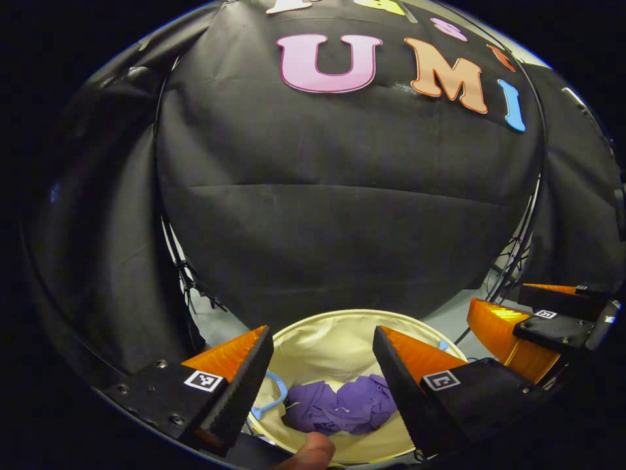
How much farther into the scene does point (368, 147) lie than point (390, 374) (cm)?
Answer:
~37.3 centimeters
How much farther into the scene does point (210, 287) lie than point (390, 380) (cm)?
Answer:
~52.5 centimeters
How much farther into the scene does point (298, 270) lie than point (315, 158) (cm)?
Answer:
~13.7 centimeters
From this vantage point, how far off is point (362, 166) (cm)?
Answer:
~48.0 centimeters
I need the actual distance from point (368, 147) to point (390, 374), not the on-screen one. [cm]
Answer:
~50.9 centimeters
